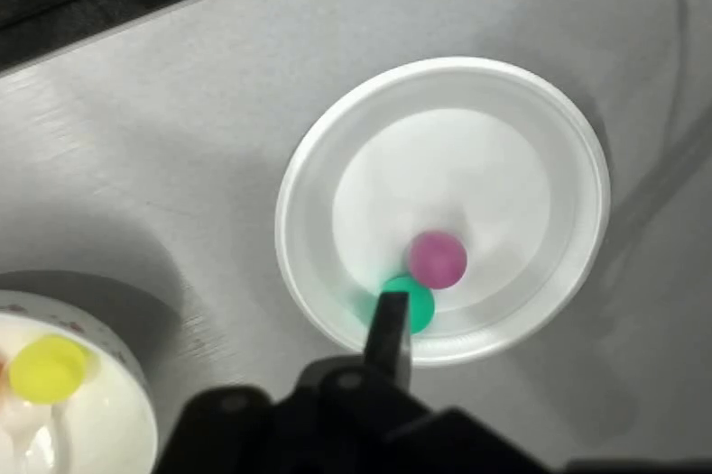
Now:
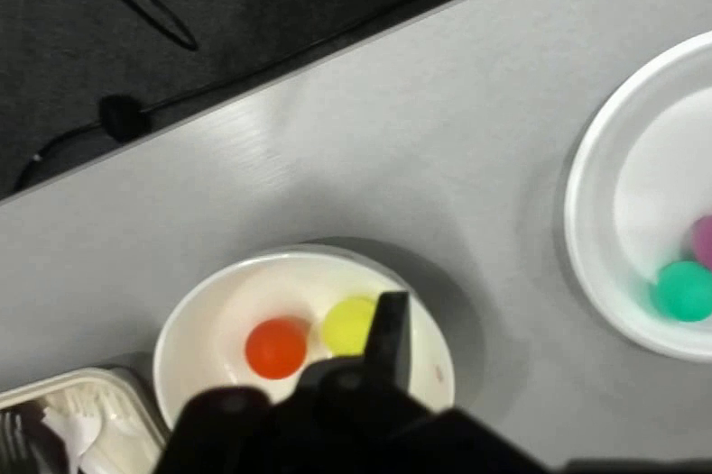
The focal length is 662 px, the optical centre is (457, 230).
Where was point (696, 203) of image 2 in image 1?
[414, 219]
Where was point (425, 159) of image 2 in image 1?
[122, 185]
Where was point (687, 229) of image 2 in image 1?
[406, 244]
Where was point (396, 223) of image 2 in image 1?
[97, 252]
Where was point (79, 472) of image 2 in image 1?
out of view
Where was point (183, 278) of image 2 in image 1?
out of view
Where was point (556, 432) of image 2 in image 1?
hidden
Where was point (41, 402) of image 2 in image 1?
out of view
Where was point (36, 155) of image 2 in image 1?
out of view
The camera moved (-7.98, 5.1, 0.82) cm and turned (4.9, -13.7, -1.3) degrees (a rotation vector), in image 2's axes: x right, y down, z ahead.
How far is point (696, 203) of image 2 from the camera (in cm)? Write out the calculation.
Same point in image 1: (414, 219)
Lens distortion: small
Without the rotation = (414, 219) rotated by (-4.9, 13.7, 1.3) degrees = (573, 277)
Disparity in x = 573 - 696 = -123 px
Pixels from centre = 573 - 457 = 116 px
Depth = (focal length * move right - pixels from centre * move ahead) / disparity = (662 * (-7.98) - 116 * 0.82) / (-123) = (-5282.76 - 95.12) / (-123) = -5377.88 / (-123) = 43.7 cm
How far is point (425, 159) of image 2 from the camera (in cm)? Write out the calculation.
Same point in image 1: (122, 185)
Lens distortion: small
Without the rotation = (122, 185) rotated by (-4.9, 13.7, 1.3) degrees = (303, 238)
Disparity in x = 303 - 425 = -122 px
Pixels from centre = 303 - 457 = -154 px
Depth = (focal length * move right - pixels from centre * move ahead) / disparity = (662 * (-7.98) - (-154) * 0.82) / (-122) = (-5282.76 - (-126.28)) / (-122) = -5156.48 / (-122) = 42.3 cm
